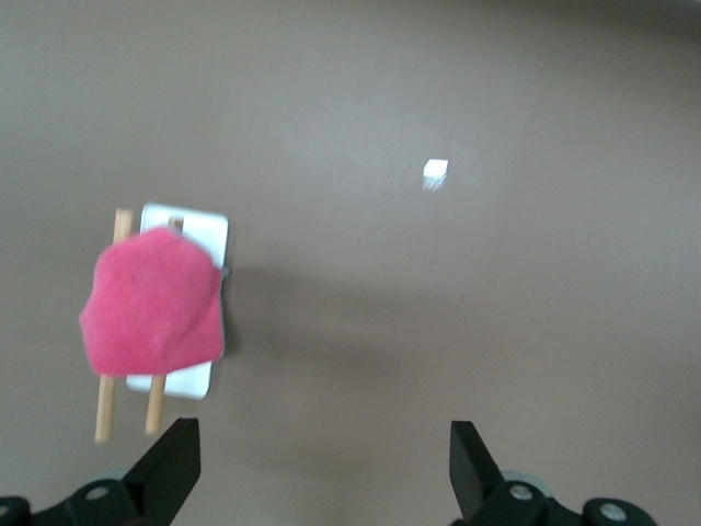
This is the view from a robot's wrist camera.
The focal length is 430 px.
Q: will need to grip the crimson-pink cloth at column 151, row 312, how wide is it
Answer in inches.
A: roughly 5.6 in
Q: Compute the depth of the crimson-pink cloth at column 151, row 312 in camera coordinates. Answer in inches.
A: roughly 16.5 in
